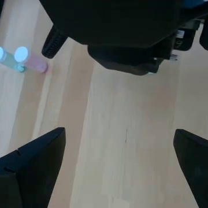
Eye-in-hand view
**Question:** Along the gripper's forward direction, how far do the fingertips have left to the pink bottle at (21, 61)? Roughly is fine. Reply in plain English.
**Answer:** The pink bottle at (21, 61) is 21 cm ahead.

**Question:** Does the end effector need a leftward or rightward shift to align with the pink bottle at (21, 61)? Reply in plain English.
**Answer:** Going by the photo, left.

